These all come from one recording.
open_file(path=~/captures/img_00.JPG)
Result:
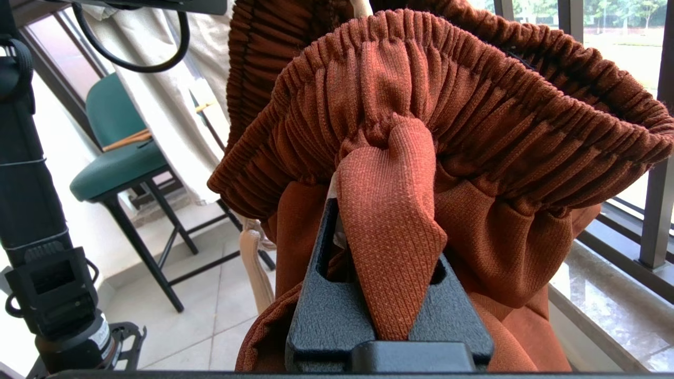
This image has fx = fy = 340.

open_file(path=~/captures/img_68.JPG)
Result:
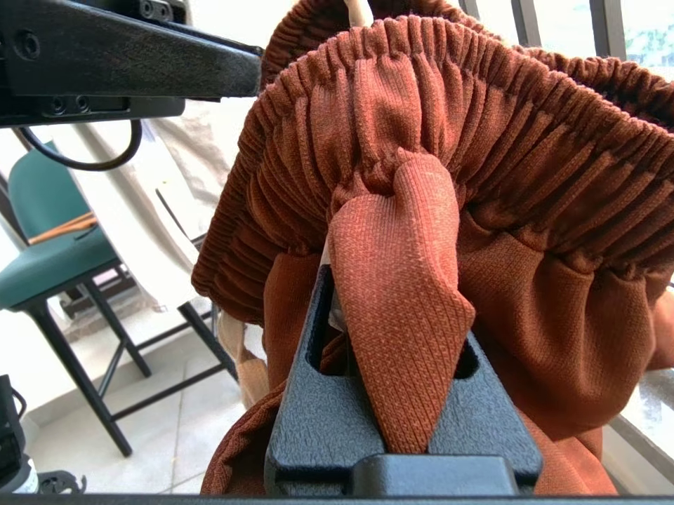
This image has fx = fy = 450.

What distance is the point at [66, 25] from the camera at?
14.3 cm
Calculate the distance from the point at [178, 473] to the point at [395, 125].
133.3 cm
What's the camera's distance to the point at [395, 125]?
10.3 cm
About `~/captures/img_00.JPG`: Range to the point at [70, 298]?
49.0 cm
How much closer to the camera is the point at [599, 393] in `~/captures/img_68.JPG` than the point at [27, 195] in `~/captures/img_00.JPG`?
31.6 cm
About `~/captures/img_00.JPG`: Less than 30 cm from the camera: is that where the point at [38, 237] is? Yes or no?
No
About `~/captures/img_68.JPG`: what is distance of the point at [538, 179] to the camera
11.7 cm
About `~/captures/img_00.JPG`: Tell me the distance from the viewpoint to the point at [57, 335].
48.2 cm
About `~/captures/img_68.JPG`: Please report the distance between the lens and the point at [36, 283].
116.1 cm
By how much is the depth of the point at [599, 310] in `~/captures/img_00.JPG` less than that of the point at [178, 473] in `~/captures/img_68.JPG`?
70.2 cm
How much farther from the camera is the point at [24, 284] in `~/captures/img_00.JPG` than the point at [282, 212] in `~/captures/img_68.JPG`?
33.4 cm
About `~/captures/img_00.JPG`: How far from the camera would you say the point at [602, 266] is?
54.9 cm
